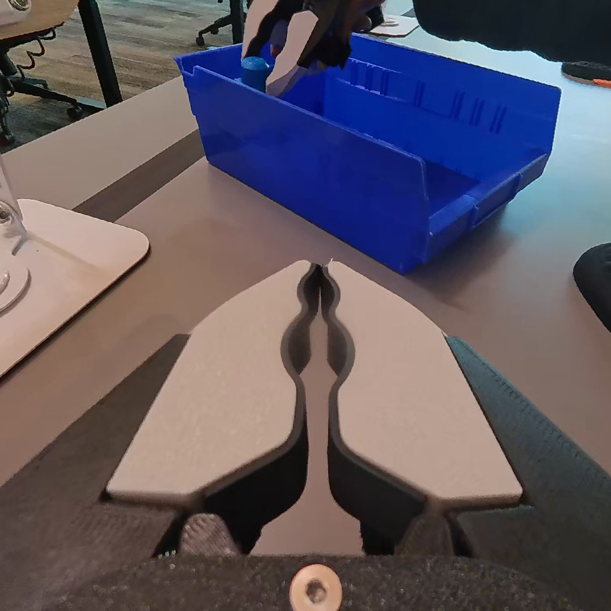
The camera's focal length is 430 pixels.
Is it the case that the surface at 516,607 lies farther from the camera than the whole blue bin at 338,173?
Nope

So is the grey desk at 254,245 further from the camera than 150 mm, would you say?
Yep

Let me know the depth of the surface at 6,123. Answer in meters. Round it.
Estimated at 2.03 m.

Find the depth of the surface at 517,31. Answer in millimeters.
Looks like 346 mm.

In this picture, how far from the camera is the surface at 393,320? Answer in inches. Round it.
The depth is 4 in.

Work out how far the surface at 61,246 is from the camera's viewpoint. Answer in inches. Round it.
The camera is 14 in from the surface at 61,246.

